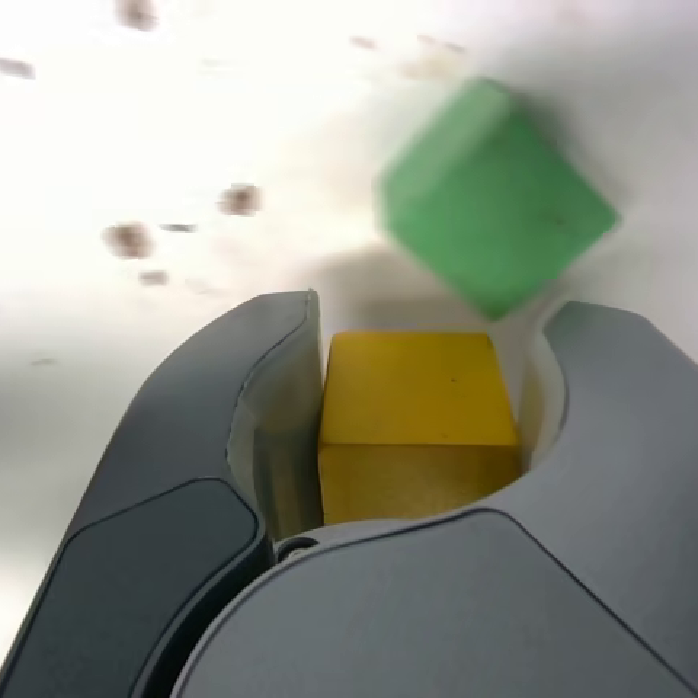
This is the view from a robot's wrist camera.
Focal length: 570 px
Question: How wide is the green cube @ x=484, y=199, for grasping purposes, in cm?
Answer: Approx. 3.8 cm

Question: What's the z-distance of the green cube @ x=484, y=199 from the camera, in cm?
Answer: Approx. 13.2 cm

